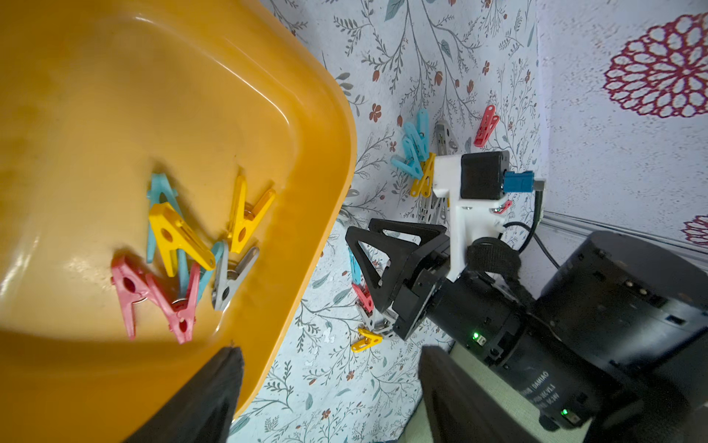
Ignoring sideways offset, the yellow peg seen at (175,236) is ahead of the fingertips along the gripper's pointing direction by 6.9 centimeters.
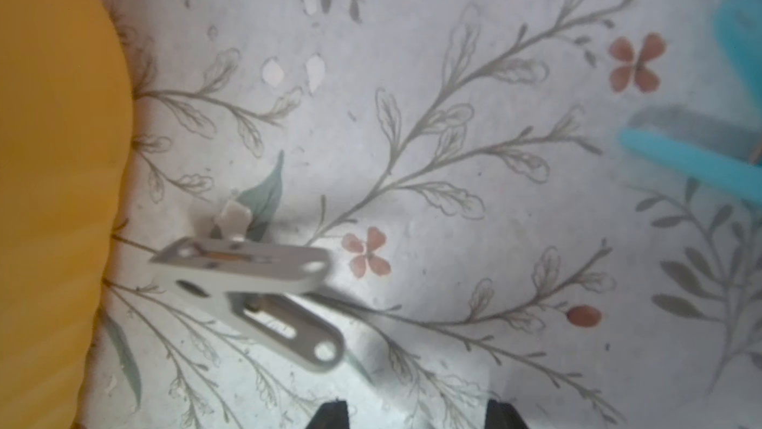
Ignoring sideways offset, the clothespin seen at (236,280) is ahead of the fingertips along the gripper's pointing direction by 1.5 centimeters.
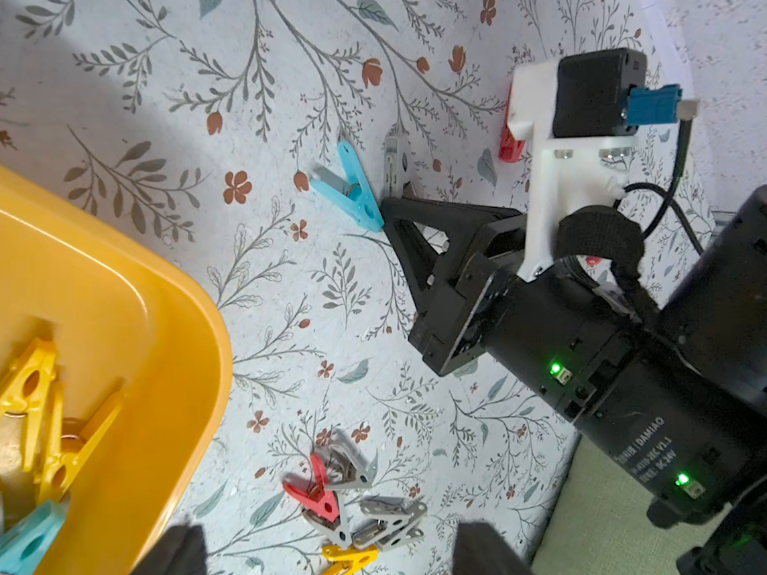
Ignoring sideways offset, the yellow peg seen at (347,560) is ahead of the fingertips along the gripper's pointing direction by 17.1 centimeters.
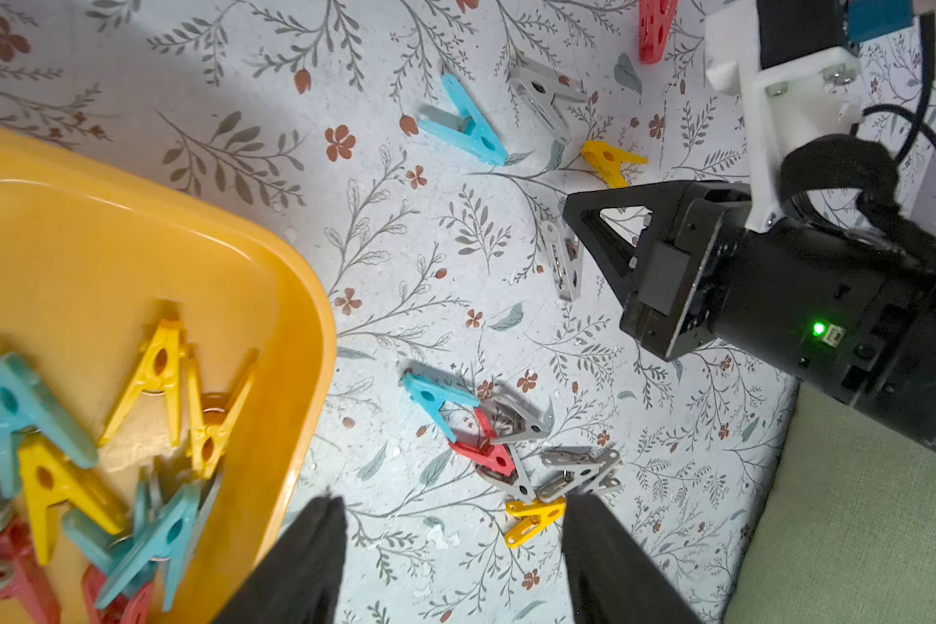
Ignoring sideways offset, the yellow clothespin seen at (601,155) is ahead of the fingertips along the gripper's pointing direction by 23.6 centimeters.
